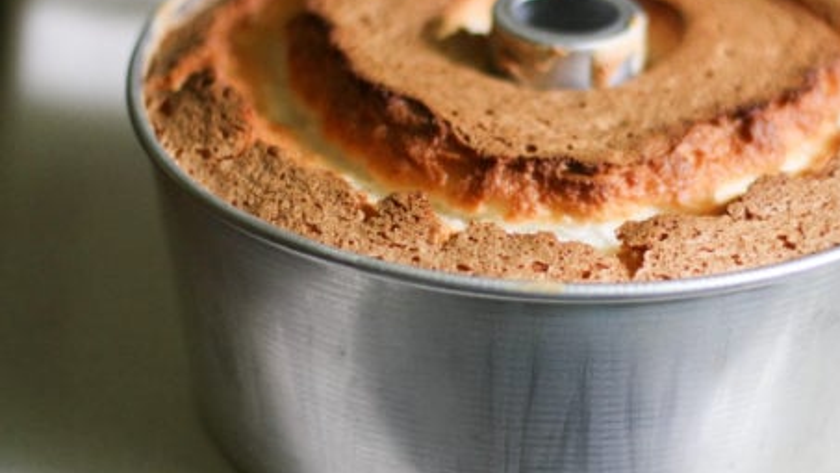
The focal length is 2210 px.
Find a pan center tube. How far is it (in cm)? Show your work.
Pixel: (568, 34)
Edge pixels: (490, 30), (646, 39)
Apparent size = sqrt((646 - 490)**2 + (39 - 30)**2) = 156 px
True size ~ 4.2 cm
Depth = focal length * true size / apparent size = 2210 * 4.2 / 156 = 59.5 cm
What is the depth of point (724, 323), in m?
0.52
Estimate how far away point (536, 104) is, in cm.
57.6
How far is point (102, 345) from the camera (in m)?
0.63
